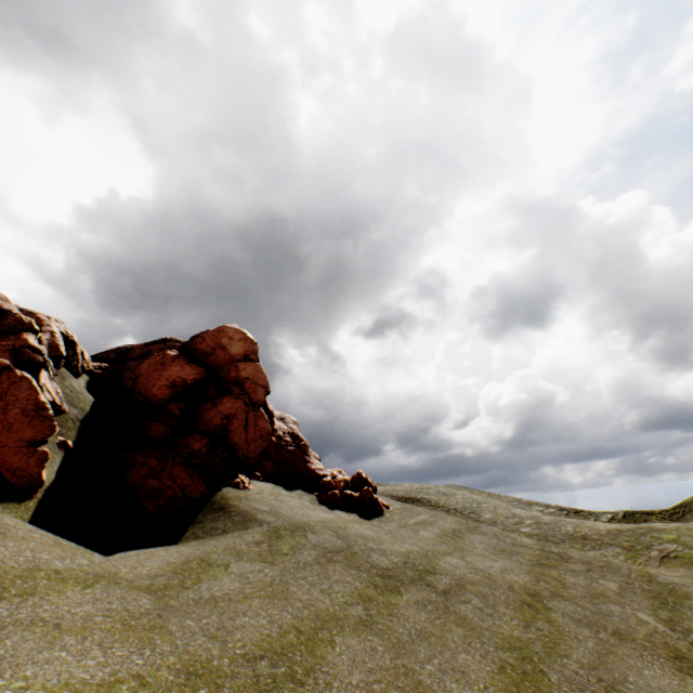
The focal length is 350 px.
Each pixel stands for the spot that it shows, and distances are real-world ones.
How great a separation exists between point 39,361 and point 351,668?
10.7 meters

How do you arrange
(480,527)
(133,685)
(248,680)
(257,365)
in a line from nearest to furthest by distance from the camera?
(133,685) < (248,680) < (480,527) < (257,365)

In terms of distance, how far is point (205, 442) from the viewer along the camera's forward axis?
48.8 feet

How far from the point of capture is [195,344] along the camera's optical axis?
18.8 m

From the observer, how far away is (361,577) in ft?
30.3

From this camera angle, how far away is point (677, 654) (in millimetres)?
8359

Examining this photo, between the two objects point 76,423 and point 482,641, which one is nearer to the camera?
point 482,641

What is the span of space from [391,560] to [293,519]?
3.55 metres

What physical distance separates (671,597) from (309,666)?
12256 millimetres

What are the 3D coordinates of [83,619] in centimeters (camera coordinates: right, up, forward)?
(-394, -410, 520)

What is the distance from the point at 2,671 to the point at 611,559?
31872 millimetres

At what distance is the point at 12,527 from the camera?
23.3 ft

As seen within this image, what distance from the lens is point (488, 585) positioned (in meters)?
10.1

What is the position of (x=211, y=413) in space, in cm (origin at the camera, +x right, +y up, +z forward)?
(-632, -312, 1625)

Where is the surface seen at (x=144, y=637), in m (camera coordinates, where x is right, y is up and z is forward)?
(-3.07, -4.42, 5.27)

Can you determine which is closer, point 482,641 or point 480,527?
point 482,641

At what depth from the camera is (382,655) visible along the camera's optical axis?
257 inches

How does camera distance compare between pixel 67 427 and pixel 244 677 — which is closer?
pixel 244 677

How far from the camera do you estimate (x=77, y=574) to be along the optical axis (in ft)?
21.1

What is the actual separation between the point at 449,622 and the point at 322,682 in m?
4.04

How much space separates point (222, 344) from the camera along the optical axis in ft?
60.6

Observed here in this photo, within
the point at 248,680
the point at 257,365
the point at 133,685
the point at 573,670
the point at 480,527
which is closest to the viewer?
the point at 133,685

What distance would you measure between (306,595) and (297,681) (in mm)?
2596
